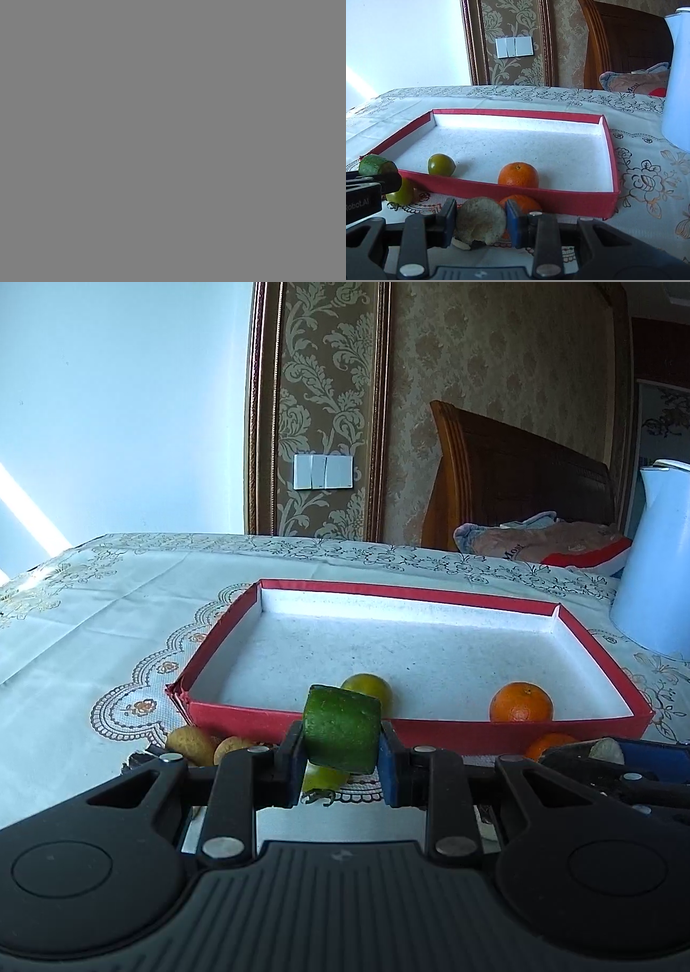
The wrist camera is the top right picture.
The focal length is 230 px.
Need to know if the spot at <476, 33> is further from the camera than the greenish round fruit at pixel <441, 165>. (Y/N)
Y.
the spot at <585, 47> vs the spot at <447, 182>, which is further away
The spot at <585, 47>.
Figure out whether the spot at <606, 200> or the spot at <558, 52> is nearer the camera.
The spot at <606, 200>.
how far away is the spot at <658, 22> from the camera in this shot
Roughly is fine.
52in.
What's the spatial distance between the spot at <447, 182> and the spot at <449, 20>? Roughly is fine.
34in.
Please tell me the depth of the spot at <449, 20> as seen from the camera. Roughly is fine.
34in.
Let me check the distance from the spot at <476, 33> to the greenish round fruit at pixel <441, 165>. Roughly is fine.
32in.
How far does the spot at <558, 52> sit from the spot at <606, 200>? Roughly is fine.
43in.
